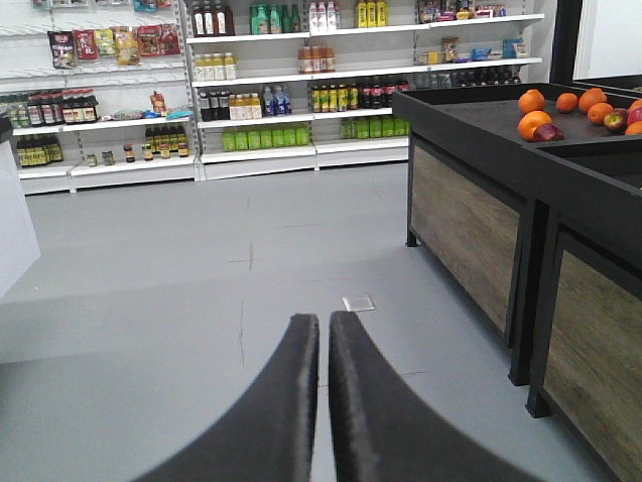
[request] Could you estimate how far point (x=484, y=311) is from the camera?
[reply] 67.0 in
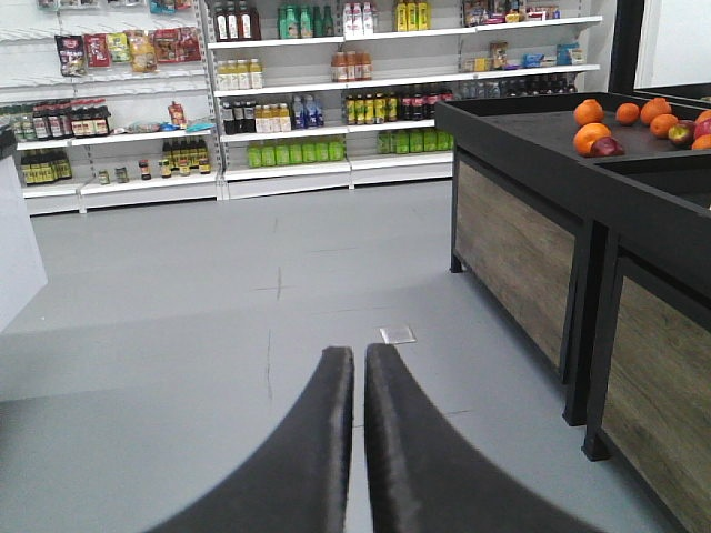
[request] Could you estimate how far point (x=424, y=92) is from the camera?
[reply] 162.9 in
